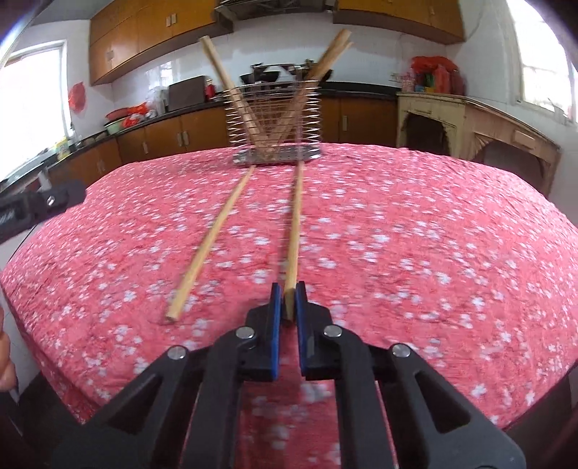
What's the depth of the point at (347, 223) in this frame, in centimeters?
Somewhere near 19.0 centimeters.
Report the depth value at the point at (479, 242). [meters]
The camera is 0.153 meters from the point at (479, 242).
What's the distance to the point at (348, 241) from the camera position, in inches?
Maybe 6.7 inches.
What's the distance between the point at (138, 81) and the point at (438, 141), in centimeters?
I get 288.6 centimeters.
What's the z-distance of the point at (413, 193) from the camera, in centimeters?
The camera is 23.6 centimeters from the point at (413, 193).
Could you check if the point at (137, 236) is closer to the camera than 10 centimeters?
No
